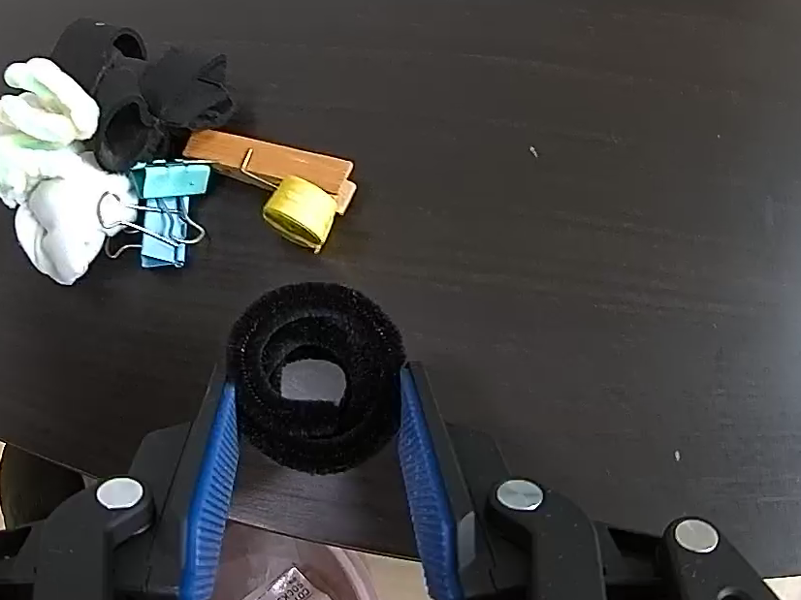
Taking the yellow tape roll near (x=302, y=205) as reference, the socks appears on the left side in the photo.
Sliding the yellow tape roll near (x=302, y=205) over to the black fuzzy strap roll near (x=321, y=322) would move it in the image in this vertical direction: down.
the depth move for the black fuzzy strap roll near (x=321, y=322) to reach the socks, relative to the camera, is farther
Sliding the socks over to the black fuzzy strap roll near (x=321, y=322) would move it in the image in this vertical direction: down.
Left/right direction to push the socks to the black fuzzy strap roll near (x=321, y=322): right.
